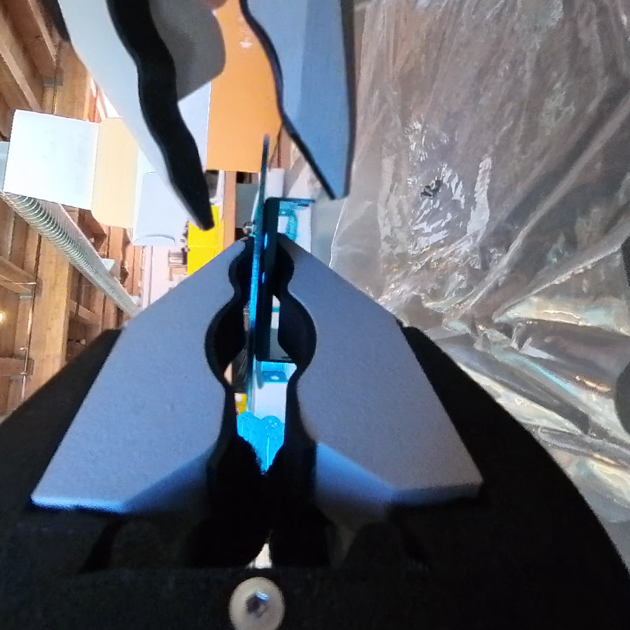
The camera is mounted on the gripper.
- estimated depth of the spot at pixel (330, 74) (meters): 0.106
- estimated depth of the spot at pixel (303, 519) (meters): 0.089
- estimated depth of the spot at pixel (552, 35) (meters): 0.135
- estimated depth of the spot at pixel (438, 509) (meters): 0.068
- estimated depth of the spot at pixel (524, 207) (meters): 0.146
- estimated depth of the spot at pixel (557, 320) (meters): 0.133
